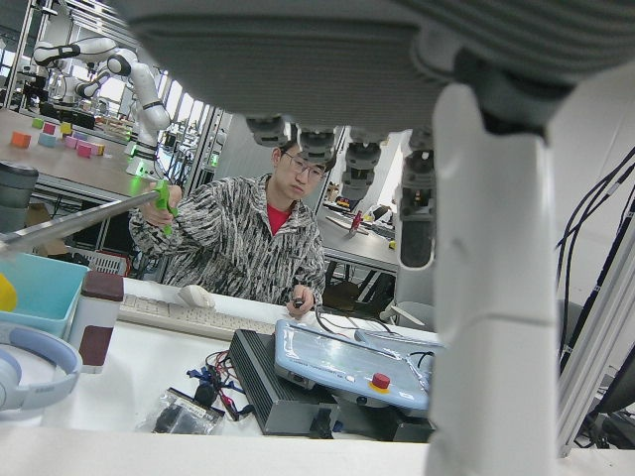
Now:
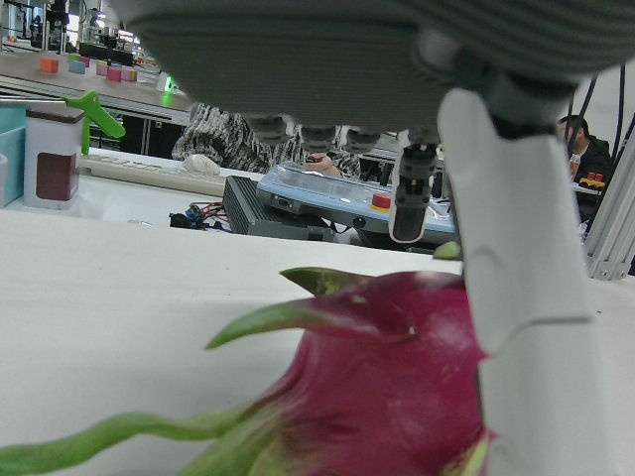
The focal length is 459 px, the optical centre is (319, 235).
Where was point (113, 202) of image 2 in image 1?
[134, 356]
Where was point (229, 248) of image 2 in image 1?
[294, 475]
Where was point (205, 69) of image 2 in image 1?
on the gripper
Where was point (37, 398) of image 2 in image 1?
out of view
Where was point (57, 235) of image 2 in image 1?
out of view
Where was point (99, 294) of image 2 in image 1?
out of view
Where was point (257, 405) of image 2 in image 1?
out of view
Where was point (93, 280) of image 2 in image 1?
out of view
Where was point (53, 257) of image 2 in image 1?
out of view
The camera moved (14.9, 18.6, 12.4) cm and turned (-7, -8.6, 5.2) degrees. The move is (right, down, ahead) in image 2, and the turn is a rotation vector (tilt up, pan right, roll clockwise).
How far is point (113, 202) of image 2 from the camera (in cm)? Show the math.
Match in image 1: (134, 356)
Lens distortion: small
With the camera's turn undone = (134, 356) rotated by (7, 8.6, -5.2) degrees = (222, 306)
Parallax in x = 222 − 113 = 109 px
Pixels from centre = 222 − 319 = -97 px
Depth = (focal length × move right − pixels from centre × move ahead) ÷ parallax = (459 × 14.9 − (-97) × 12.4) ÷ 109 = (6839.1 − (-1202.8)) ÷ 109 = 8041.9 ÷ 109 = 73.8 cm
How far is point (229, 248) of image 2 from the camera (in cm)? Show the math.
Match in image 1: (294, 475)
Lens distortion: small
With the camera's turn undone = (294, 475) rotated by (7, 8.6, -5.2) degrees = (381, 407)
Parallax in y = 407 − 248 = 159 px
Pixels from centre = 407 − 235 = 172 px
Depth = (focal length × move down − pixels from centre × move ahead) ÷ parallax = (459 × 18.6 − 172 × 12.4) ÷ 159 = (8537.4 − 2132.8) ÷ 159 = 6404.6 ÷ 159 = 40.3 cm
